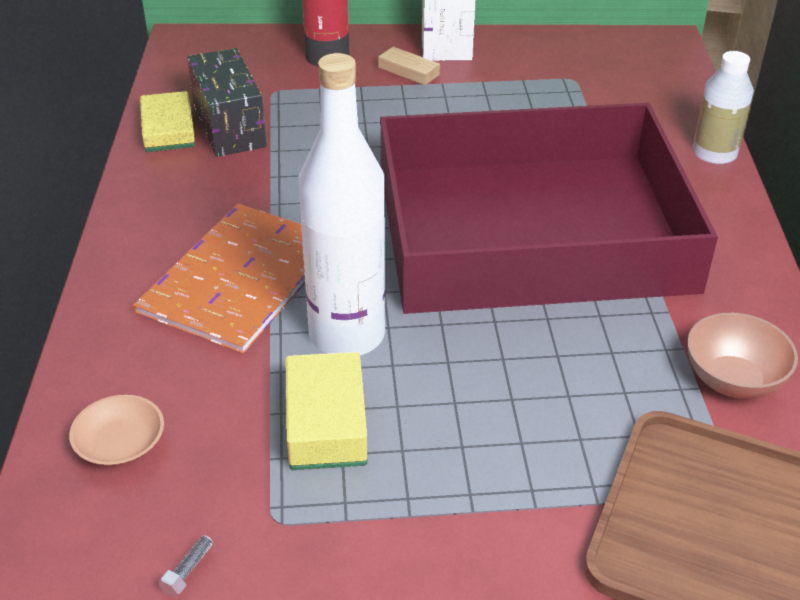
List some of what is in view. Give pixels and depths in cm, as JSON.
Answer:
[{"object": "bowl", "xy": [741, 355], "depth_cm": 107.6}, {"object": "sponge", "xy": [325, 411], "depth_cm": 97.2}]

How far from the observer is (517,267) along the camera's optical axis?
1101mm

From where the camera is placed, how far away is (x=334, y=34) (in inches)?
57.79

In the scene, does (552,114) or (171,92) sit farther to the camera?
(171,92)

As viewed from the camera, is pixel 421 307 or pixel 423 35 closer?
pixel 421 307

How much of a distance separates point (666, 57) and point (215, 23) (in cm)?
63.7

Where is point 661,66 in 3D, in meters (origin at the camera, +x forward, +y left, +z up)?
(1.505, -0.355, 0.317)

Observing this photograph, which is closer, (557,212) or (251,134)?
(557,212)

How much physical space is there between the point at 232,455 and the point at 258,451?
2.3 cm

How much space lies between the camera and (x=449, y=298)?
1.119 metres

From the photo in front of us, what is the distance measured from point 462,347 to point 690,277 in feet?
0.819

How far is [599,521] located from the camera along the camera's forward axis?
0.918 m

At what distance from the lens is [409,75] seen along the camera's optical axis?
1.467 meters

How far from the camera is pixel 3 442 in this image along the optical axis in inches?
74.23

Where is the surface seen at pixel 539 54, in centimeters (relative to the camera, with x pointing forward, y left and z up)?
(152.8, -19.2, 33.8)

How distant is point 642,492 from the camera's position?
95.4 cm

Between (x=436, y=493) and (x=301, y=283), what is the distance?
0.997 ft

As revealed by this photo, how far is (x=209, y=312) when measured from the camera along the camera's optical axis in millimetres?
1113
